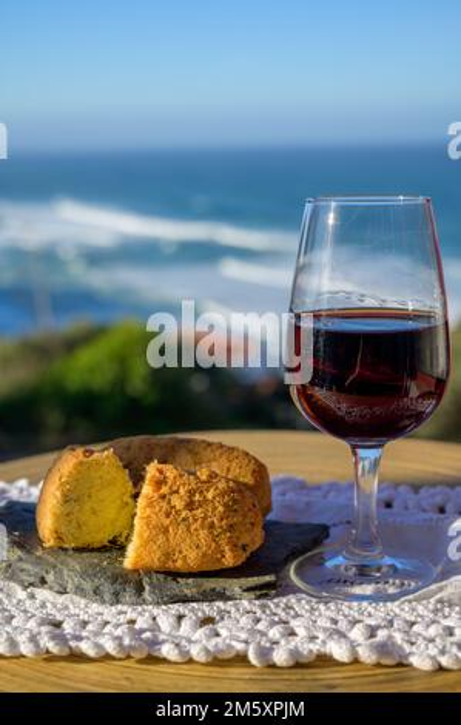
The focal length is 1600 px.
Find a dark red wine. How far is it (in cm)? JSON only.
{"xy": [370, 372], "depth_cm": 62.4}
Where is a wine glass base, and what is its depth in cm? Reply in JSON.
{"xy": [360, 576], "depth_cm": 63.8}
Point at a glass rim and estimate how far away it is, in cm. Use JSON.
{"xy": [370, 199], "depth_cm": 63.4}
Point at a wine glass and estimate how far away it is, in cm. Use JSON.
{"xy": [366, 363], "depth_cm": 62.3}
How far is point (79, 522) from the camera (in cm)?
63.8
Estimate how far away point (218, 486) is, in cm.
62.4
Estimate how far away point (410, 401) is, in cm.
63.0
